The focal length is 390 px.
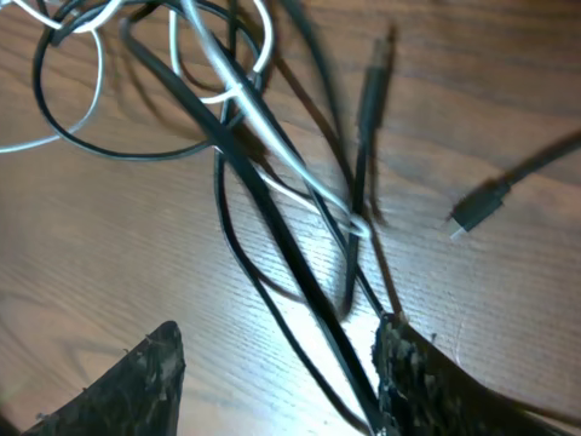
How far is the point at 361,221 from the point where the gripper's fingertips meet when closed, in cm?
12.8

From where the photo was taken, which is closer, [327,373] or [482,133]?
[482,133]

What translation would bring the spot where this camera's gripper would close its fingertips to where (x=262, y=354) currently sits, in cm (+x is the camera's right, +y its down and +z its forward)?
(-1.4, 5.6, 16.4)

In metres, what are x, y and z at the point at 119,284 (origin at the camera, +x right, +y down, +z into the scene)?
(-0.132, 0.051, 0.296)

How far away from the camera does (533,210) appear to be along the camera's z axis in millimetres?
180

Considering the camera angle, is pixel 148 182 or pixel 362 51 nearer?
pixel 362 51

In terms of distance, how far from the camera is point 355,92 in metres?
0.20

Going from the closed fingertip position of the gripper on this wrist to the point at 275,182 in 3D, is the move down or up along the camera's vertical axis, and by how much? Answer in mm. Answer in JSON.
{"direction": "up", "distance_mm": 55}

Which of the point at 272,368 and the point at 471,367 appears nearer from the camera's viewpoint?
the point at 471,367

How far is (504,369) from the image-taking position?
202 mm

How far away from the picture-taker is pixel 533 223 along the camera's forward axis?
0.596 feet

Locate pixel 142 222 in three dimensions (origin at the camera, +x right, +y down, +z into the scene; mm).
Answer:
(-105, 3, 271)

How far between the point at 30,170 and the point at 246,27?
0.22 metres

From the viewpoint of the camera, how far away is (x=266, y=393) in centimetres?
26.6

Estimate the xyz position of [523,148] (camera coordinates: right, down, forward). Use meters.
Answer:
(0.101, -0.030, 0.176)

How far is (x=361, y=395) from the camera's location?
0.24m

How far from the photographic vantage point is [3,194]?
325 millimetres

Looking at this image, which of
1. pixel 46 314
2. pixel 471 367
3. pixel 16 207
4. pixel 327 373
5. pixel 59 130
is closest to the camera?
pixel 471 367

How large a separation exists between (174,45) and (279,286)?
156 mm

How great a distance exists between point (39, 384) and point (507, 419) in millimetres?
451

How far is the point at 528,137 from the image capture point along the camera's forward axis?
174mm

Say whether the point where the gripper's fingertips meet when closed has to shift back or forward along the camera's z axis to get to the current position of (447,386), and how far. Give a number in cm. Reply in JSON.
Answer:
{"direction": "back", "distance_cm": 3.2}

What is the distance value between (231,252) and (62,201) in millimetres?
154

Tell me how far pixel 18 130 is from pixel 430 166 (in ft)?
1.00

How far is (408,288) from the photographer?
0.21 meters

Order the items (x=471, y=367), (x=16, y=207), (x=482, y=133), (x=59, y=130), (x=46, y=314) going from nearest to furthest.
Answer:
(x=482, y=133) → (x=471, y=367) → (x=59, y=130) → (x=16, y=207) → (x=46, y=314)
